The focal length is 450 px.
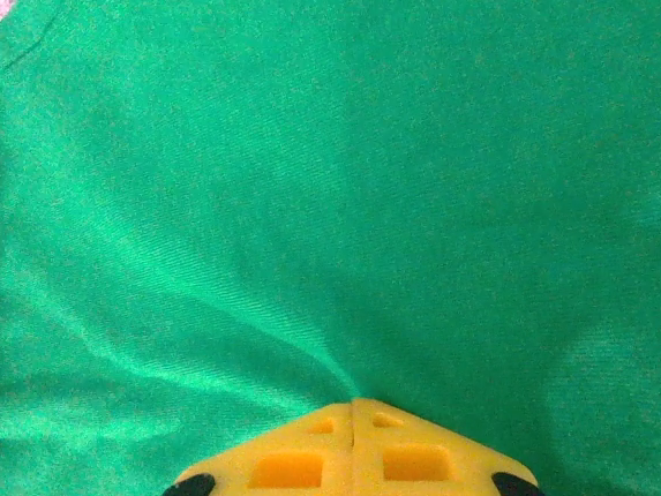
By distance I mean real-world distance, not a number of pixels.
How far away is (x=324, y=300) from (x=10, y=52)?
135mm

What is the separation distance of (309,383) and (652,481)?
0.07 meters

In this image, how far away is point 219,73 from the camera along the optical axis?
108 millimetres

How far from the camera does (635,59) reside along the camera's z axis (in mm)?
67

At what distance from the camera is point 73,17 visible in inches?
5.25

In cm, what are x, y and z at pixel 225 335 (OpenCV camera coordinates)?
(-2.6, 2.2, 11.5)

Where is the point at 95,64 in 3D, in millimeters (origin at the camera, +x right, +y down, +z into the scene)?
(-67, -52, 131)

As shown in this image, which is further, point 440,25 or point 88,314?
point 88,314

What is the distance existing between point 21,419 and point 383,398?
145 mm

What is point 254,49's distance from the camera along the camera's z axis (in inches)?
4.04

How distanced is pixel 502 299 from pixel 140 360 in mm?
103

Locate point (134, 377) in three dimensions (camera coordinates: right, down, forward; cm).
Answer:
(-5.8, 3.8, 13.4)

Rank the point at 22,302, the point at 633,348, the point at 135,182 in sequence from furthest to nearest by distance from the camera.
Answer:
1. the point at 22,302
2. the point at 135,182
3. the point at 633,348

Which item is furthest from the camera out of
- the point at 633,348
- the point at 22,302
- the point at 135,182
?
the point at 22,302

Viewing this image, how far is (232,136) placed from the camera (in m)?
0.11

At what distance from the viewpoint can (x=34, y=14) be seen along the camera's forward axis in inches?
5.53

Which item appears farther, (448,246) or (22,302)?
(22,302)

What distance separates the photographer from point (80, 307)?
144 mm

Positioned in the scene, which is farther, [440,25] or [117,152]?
[117,152]

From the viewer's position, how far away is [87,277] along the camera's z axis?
14.1 cm

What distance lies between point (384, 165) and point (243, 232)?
0.04m

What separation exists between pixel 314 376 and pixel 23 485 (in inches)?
5.70

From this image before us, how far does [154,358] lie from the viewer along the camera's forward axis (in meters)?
0.13
